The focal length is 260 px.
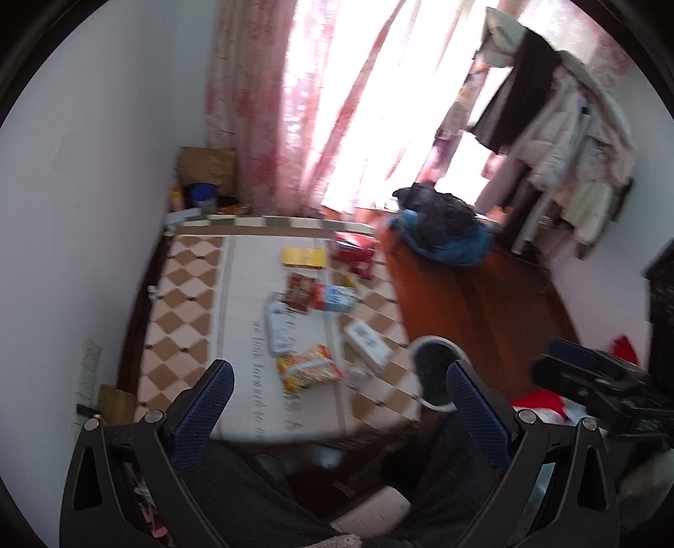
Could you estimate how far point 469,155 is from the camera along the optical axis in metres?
1.291

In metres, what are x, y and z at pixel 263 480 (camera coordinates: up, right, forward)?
(-0.330, -0.129, 0.333)

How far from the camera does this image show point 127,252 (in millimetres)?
721

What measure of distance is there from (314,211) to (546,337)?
68.80 inches

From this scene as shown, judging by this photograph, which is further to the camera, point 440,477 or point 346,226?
point 346,226

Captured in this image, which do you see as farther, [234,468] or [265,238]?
[265,238]

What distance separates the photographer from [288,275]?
0.605m

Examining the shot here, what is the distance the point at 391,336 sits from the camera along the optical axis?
570 millimetres

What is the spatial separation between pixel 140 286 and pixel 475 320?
1.629 meters

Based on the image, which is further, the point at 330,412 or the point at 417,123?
the point at 417,123

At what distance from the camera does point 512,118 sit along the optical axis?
0.782 m

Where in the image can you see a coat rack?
(560, 110)

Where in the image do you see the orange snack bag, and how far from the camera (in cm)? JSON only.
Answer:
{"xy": [308, 369], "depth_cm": 45.5}

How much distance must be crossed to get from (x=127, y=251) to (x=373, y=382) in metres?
0.940

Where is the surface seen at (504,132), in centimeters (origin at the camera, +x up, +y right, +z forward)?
(70.1, 76.2, 84.9)

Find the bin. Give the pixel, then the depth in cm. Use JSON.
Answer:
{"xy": [434, 371], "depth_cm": 88.7}

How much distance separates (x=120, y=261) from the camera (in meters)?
0.675

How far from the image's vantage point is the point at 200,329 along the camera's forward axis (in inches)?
18.62

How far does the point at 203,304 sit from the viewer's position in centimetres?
50.6

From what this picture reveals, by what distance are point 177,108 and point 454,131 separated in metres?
1.293
